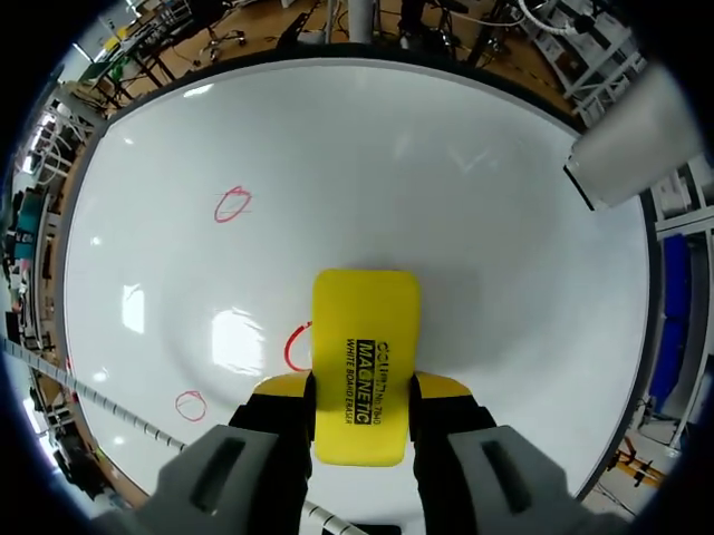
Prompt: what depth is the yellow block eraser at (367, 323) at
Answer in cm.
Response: 9.4 cm.

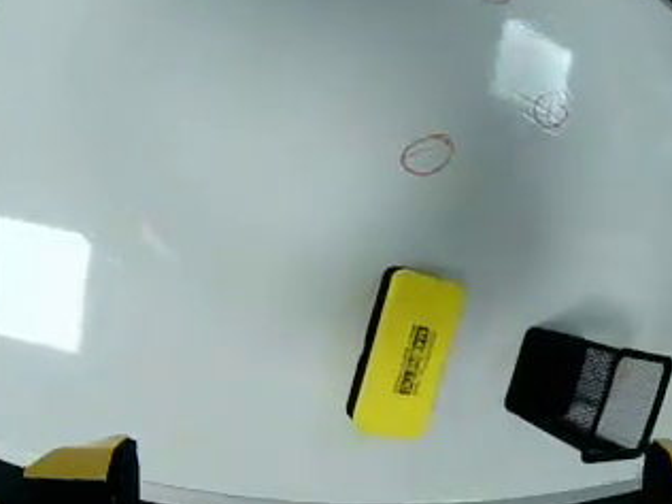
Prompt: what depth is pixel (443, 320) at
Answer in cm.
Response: 27.7 cm.

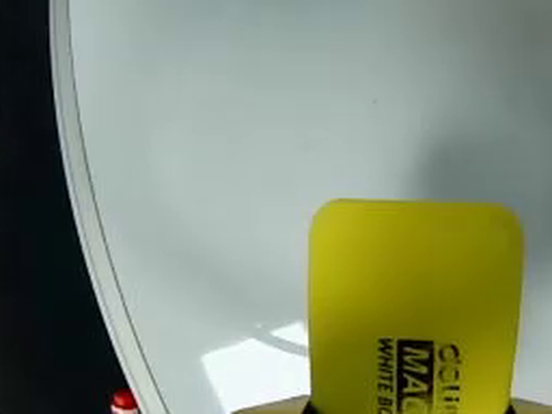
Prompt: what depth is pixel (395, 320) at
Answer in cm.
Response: 9.6 cm.

